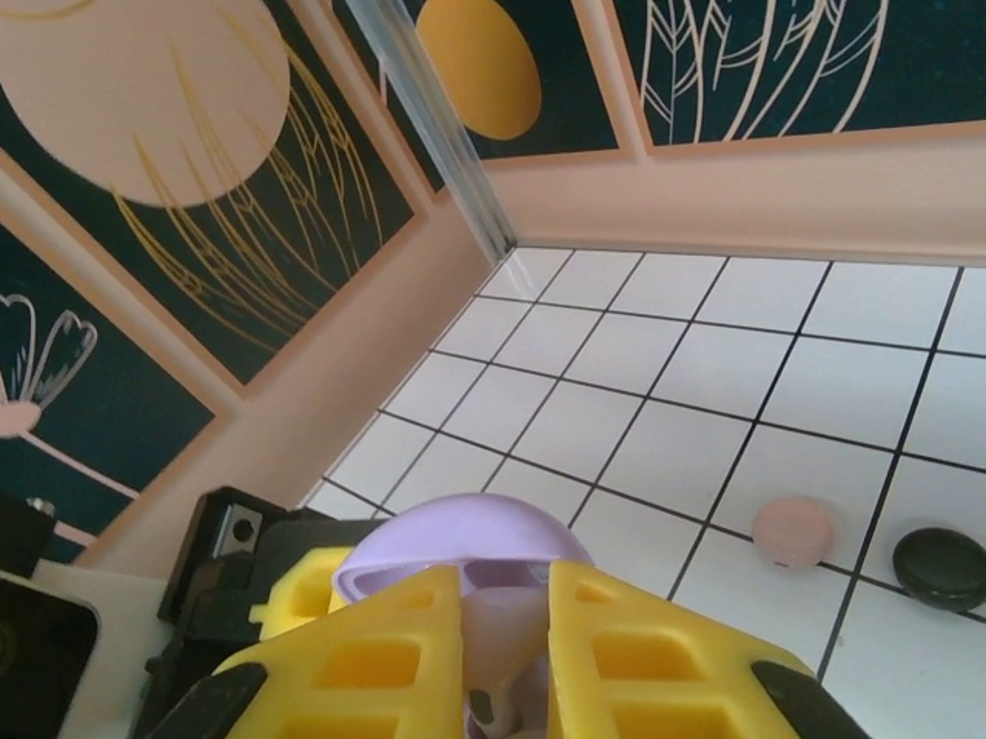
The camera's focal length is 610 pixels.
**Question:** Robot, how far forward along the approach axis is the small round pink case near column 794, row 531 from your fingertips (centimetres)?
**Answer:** Approx. 24.6cm.

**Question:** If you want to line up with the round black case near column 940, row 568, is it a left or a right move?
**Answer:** Right.

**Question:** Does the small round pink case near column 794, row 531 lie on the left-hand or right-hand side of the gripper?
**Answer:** Right.

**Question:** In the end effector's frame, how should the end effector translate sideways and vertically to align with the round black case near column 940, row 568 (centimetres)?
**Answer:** Right by 25.7cm and down by 18.4cm.

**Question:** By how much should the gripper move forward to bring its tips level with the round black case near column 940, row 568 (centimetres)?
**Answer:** Approx. 19.6cm.

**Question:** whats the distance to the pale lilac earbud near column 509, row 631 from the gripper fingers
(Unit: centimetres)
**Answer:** Approx. 0.5cm.

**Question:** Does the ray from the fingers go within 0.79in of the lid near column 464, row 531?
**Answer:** Yep.

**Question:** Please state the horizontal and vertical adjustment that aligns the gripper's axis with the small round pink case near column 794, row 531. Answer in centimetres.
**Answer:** Right by 19.8cm and down by 20.0cm.

